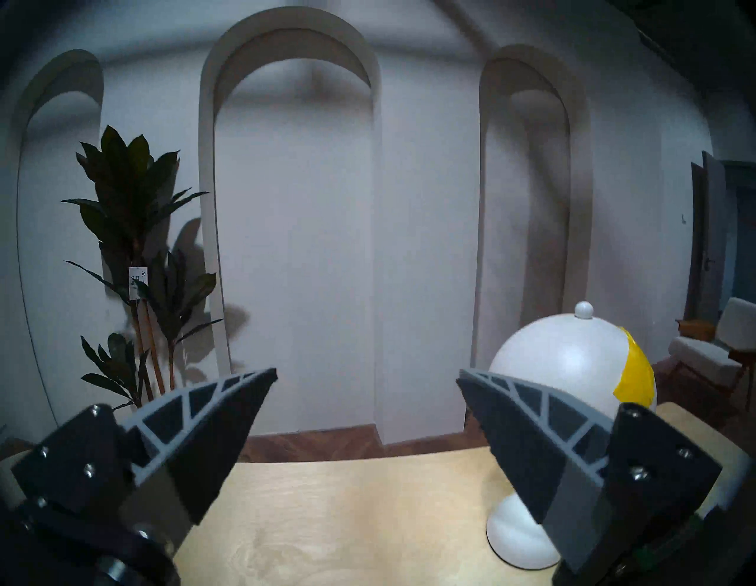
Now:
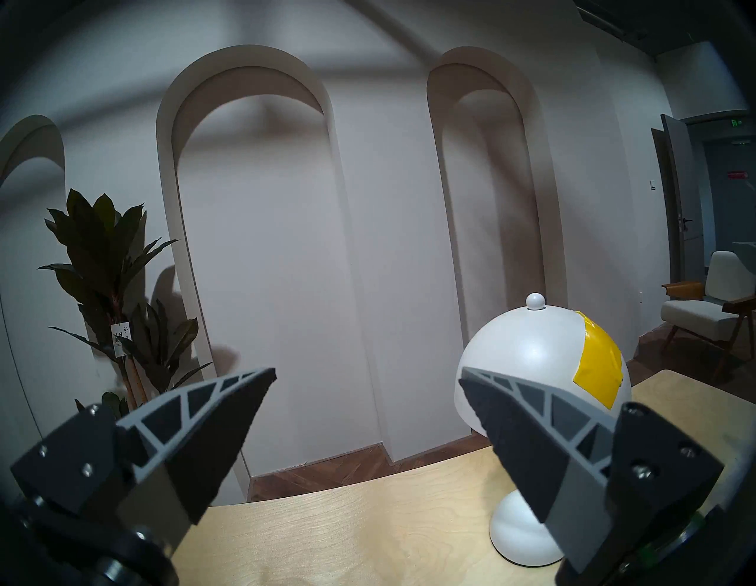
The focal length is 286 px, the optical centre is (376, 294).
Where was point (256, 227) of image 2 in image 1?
[286, 192]
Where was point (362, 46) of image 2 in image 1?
[421, 26]
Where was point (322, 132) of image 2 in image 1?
[367, 106]
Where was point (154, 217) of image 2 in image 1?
[186, 166]
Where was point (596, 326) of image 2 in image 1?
[636, 344]
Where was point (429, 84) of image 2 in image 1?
[483, 75]
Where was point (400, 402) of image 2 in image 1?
[399, 388]
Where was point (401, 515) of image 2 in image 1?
[400, 498]
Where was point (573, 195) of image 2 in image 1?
[607, 213]
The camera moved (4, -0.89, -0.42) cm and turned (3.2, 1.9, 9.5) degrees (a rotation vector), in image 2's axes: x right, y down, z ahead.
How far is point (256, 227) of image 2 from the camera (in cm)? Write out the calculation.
Match in image 1: (286, 192)
Lens distortion: small
Corrected for the turn = (286, 192) rotated by (-3.2, -1.9, -9.5) degrees = (263, 225)
Shift in x = 263 − 256 = 7 px, too small to triangulate
Depth ≈ 149.9 cm
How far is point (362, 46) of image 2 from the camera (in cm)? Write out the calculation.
Match in image 1: (421, 26)
Lens distortion: too large to triangulate
Depth ≈ 142.2 cm
